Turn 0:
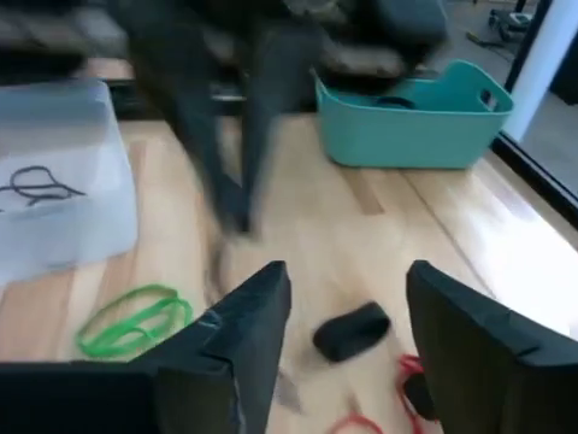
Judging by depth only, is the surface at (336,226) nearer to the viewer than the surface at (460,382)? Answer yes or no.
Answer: No.
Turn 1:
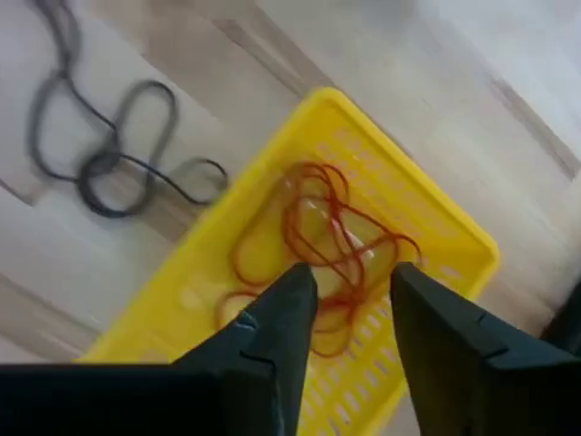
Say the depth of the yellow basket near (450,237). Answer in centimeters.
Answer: 18.1
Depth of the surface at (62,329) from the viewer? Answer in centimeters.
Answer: 19.8
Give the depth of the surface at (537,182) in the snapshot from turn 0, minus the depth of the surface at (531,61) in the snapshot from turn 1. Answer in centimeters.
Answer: 17.9
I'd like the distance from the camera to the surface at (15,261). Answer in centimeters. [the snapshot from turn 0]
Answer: 28.2
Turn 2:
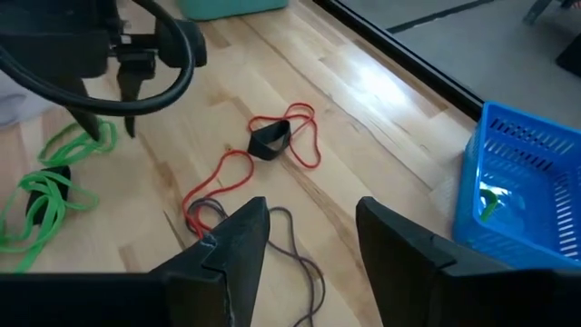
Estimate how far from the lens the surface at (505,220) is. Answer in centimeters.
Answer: 28.1
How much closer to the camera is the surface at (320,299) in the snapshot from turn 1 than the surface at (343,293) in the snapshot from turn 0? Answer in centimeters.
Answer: 8.9
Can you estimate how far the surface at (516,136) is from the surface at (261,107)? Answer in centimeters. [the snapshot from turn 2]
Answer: 27.6
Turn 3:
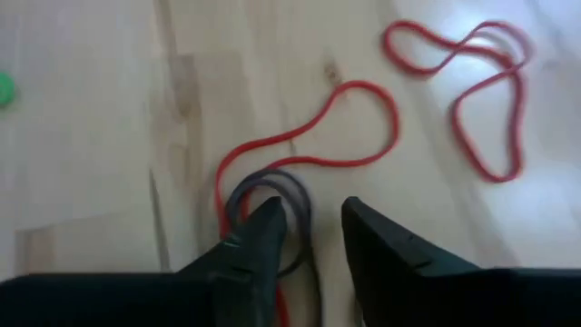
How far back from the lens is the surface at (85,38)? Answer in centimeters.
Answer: 12.5
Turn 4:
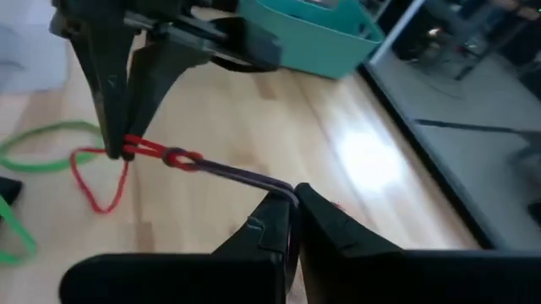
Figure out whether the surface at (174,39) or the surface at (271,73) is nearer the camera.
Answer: surface at (174,39)
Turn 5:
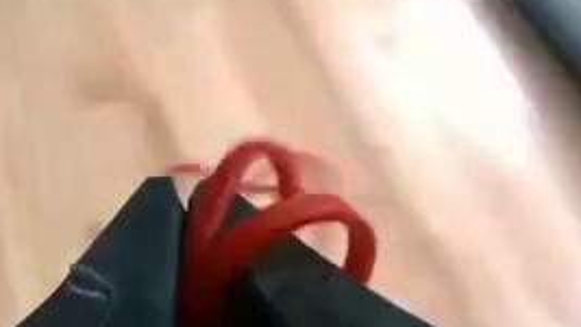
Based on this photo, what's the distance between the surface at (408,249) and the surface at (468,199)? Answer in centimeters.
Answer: 4.6
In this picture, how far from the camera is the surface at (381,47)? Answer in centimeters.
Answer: 40.5
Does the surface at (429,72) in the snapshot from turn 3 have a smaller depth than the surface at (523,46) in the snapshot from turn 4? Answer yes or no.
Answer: Yes.
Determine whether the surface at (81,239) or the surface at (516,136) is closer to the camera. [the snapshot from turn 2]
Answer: surface at (81,239)
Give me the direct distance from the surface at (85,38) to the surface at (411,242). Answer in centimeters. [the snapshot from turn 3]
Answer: 14.7
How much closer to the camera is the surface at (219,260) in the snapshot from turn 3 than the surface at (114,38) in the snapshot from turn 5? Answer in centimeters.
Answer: 28.9
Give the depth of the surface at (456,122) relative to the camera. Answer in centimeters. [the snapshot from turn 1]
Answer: 22.4
